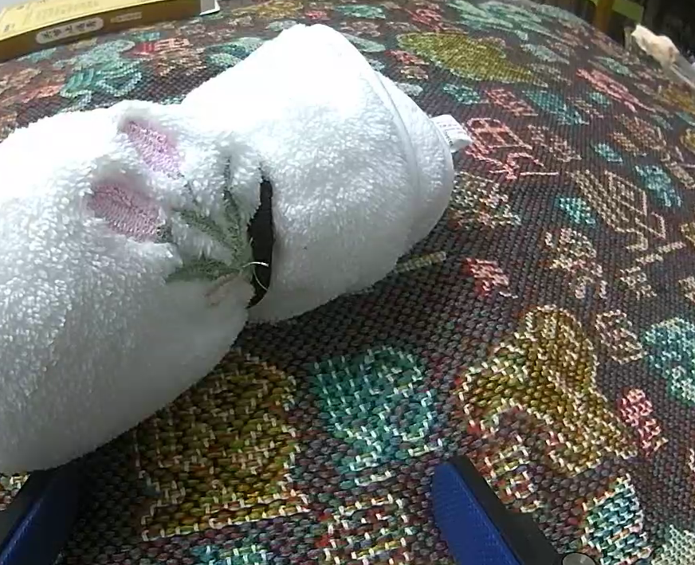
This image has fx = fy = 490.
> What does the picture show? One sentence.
A rolled white terry cloth with pink and green embroidery lies on a colourful woven surface in front of a gripper.
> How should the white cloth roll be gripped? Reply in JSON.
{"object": "white cloth roll", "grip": "across the narrow part near the dark band", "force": "gentle but firm", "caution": "keep the band on so it does not unroll"}
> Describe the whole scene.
A fluffy white cloth roll, cinched with a dark band and decorated with pink and green stitching, rests on a dark woven fabric with multicoloured motifs. Part of a yellowish box is visible at the upper left, and a small pale object sits at the upper right. Two blue and black gripper fingers reach in from the bottom edge.
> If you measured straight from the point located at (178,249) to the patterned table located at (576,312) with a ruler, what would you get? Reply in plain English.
The distance from the point located at (178,249) to the patterned table located at (576,312) is 14.5 centimeters.
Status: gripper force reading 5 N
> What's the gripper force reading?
The gripper force reading is 5 N.
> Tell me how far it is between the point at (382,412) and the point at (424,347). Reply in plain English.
The distance of the point at (382,412) from the point at (424,347) is about 2.6 centimeters.
